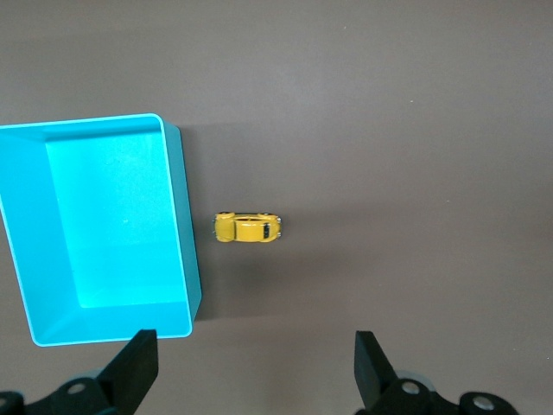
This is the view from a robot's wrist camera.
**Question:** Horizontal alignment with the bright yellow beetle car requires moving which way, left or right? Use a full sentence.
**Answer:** From the hand's current position, the bright yellow beetle car is to the left.

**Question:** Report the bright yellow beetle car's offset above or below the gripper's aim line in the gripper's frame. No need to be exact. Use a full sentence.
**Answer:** The up/down move of the end effector in its own frame that lines it up with the bright yellow beetle car is 5 mm up.

